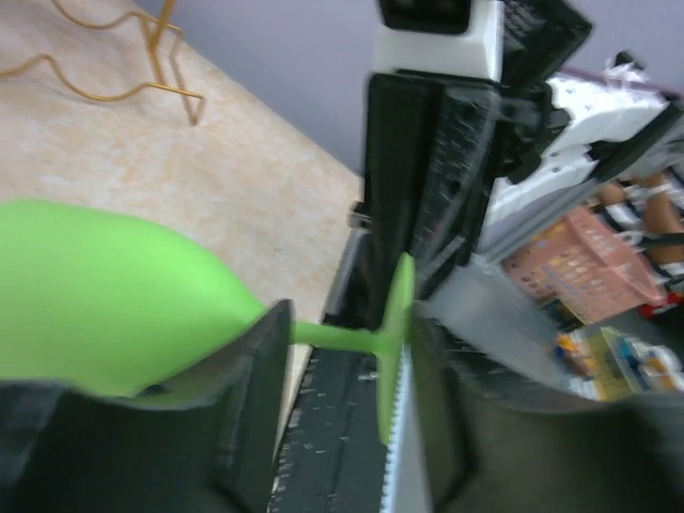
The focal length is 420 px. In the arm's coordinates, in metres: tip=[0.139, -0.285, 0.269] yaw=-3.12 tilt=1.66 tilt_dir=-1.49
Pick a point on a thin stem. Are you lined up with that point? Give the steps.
Thin stem: pixel (331, 335)
Going straight down, the gripper lands at: (315, 345)
Offset right in the picture ≈ 0.005 m
Offset up in the picture ≈ 0.005 m
Picture right, in the arm's axes = (cos(yaw), sin(yaw)) = (cos(-3.12), sin(-3.12)) = (-1.000, -0.022)
Picture up, in the arm's axes = (-sin(yaw), cos(yaw)) = (0.022, -1.000)
Move = offset right × picture right + offset up × picture up = 0.005 × (-1.000, -0.022) + 0.005 × (0.022, -1.000) = (-0.005, -0.005) m
Goal = tip + move = (0.139, -0.285) + (-0.005, -0.005) = (0.134, -0.290) m
Length of the move = √((-0.005)² + (-0.005)²) = 0.007 m
Lined up (within 0.02 m)? 0.007 < 0.02, so yes
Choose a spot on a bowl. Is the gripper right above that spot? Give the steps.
Bowl: pixel (96, 289)
Going straight down, the gripper lands at: (315, 345)
Offset right in the picture ≈ -0.081 m
Offset up in the picture ≈ 0.003 m
Picture right, in the arm's axes = (cos(yaw), sin(yaw)) = (cos(-3.12), sin(-3.12)) = (-1.000, -0.022)
Picture up, in the arm's axes = (-sin(yaw), cos(yaw)) = (0.022, -1.000)
Move = offset right × picture right + offset up × picture up = -0.081 × (-1.000, -0.022) + 0.003 × (0.022, -1.000) = (0.081, -0.001) m
Goal = tip + move = (0.139, -0.285) + (0.081, -0.001) = (0.220, -0.286) m
Length of the move = √(0.081² + (-0.001)²) = 0.081 m
Lined up (within 0.02 m)? 0.081 ≥ 0.02, so no
